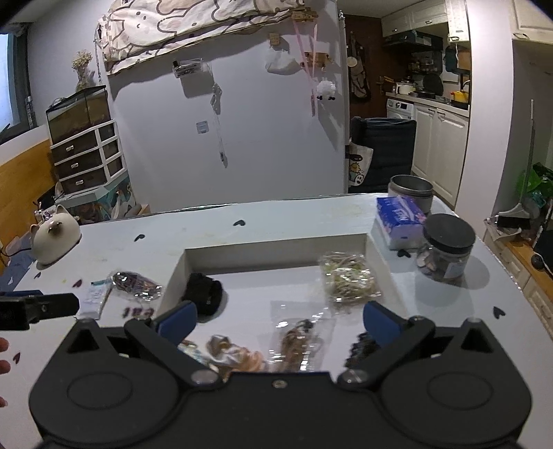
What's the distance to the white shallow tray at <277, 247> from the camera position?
About 43 centimetres.
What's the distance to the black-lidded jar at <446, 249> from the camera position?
About 34 centimetres.
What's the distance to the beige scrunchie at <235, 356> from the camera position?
About 27 centimetres.
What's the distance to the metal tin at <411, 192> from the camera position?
About 51 centimetres.
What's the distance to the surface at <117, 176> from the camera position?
About 108 centimetres.
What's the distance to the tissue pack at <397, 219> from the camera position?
About 43 centimetres.
